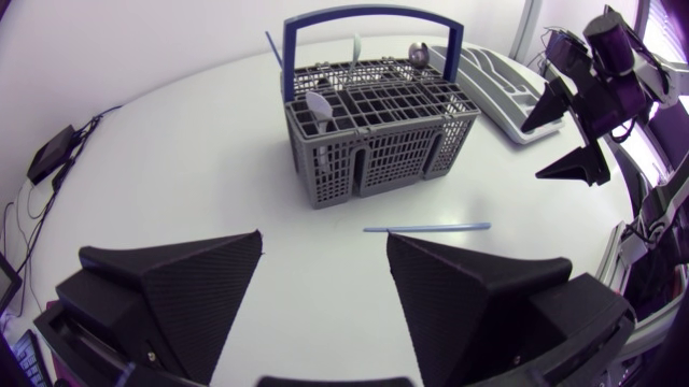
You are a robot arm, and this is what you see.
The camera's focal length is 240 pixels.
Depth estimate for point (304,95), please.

25.0 cm

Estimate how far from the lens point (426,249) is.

6.9 cm

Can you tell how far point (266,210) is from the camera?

30.2 cm

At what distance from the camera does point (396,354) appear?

19.4 cm

